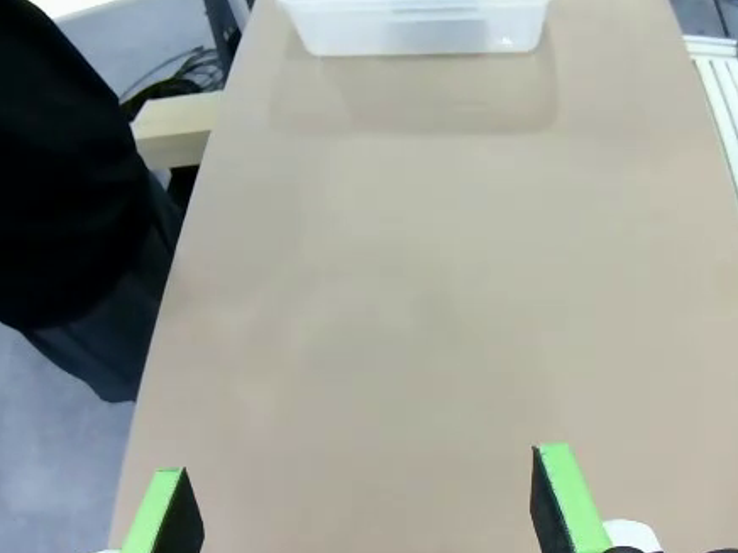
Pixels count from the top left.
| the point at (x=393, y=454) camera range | 50.3 centimeters |
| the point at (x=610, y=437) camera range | 48.1 centimeters |
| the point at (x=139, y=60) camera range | 224.5 centimeters |
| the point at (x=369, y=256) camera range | 60.1 centimeters |
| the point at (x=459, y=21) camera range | 66.5 centimeters |
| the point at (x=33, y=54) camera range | 53.5 centimeters |
